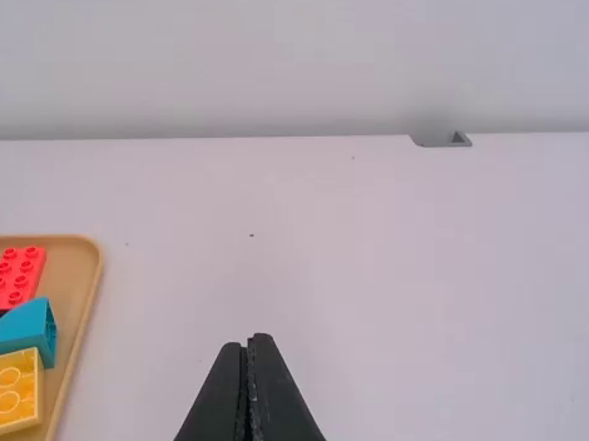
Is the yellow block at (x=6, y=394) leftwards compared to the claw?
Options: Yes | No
Yes
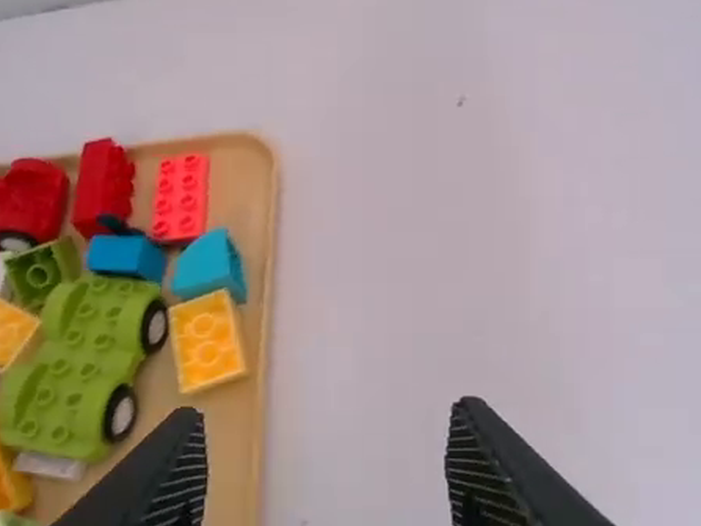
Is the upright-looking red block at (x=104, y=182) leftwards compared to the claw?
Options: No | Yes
Yes
